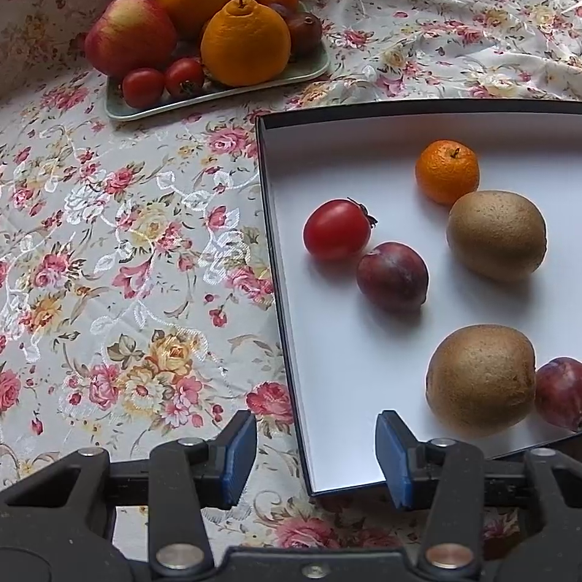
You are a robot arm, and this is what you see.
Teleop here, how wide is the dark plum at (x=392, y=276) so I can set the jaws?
1.4 inches
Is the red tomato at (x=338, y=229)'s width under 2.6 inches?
yes
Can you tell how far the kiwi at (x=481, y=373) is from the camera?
7.6 inches
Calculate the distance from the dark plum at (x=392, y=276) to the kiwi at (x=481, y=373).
2.6 inches
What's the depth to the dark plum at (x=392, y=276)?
8.8 inches
